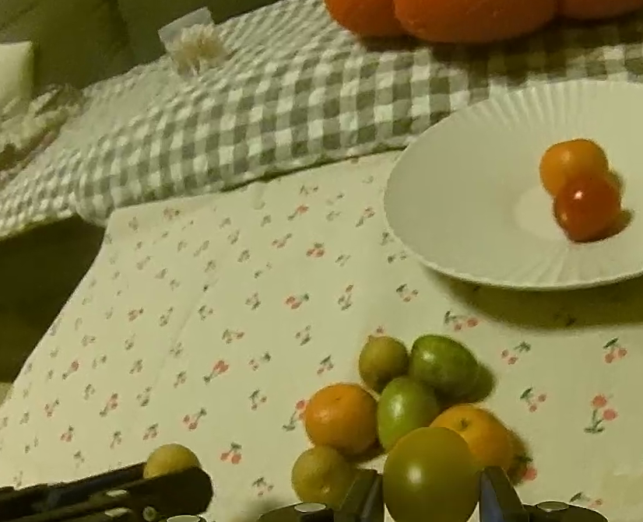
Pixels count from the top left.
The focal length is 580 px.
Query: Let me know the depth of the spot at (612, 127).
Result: approximately 0.340 metres
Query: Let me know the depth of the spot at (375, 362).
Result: approximately 0.268 metres
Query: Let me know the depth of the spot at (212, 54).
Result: approximately 0.709 metres
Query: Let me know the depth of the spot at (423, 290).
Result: approximately 0.321 metres
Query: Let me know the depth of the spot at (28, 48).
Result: approximately 1.132 metres
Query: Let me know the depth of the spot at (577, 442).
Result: approximately 0.212 metres
